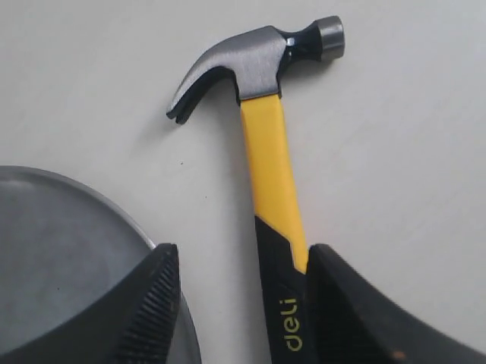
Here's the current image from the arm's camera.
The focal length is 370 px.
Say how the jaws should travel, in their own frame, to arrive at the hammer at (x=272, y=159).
It needs 1.9 cm right, 0.2 cm up and 9.9 cm forward.
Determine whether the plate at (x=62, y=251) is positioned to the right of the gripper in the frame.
no
